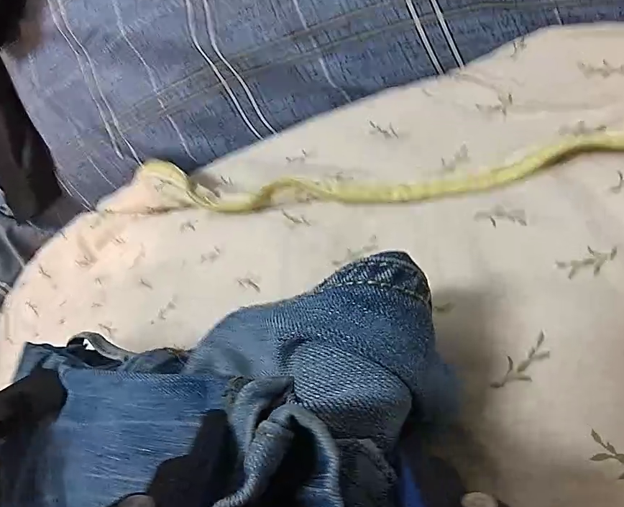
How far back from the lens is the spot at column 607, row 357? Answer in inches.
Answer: 4.4 inches
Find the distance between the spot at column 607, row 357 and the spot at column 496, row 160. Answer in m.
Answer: 0.110 metres
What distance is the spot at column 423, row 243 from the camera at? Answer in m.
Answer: 0.189 metres
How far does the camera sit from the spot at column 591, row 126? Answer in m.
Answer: 0.166 metres
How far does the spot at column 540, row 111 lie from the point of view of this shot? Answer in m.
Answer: 0.185 metres
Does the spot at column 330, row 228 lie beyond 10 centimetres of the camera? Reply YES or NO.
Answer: YES
